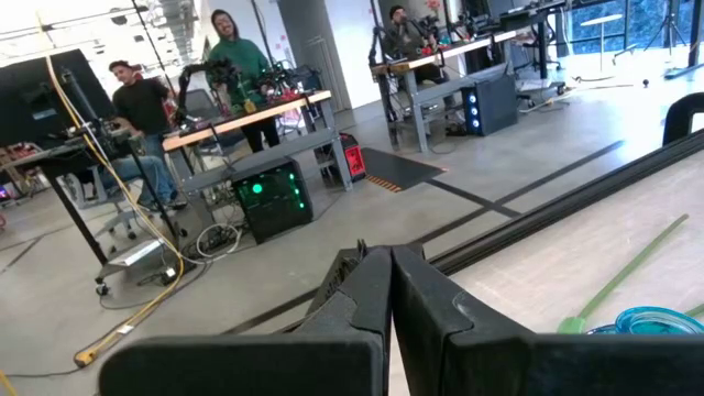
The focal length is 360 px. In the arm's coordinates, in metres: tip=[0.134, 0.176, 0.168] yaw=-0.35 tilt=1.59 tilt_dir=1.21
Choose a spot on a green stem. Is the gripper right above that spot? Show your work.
Green stem: pixel (639, 259)
Going straight down, the gripper lands: below the image
Offset right in the image: about 0.239 m
Offset up in the image: about 0.217 m
Image right, in the arm's axes = (cos(yaw), sin(yaw)) = (cos(-0.35), sin(-0.35)) = (0.939, -0.343)
Image up, in the arm's axes = (-sin(yaw), cos(yaw)) = (0.343, 0.939)
Move = offset right * image right + offset up * image up = 0.239 * (0.939, -0.343) + 0.217 * (0.343, 0.939) = (0.299, 0.122) m
New position = tip + move = (0.134, 0.176) + (0.299, 0.122) = (0.433, 0.298) m
Distance to move = sqrt(0.299^2 + 0.122^2) = 0.323 m
Lined up (within 0.02 m)? 0.323 >= 0.02, so no
